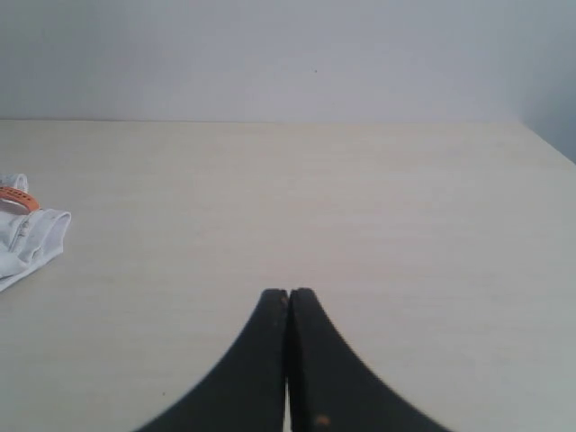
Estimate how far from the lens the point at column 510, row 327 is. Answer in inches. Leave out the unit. 13.9
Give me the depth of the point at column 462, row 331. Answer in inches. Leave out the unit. 13.7
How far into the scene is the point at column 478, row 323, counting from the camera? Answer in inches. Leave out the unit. 14.0
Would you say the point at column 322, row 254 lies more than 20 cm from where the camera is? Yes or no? Yes.
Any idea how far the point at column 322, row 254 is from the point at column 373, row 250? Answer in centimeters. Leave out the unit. 5.0
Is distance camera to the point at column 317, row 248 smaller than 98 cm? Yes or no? Yes.
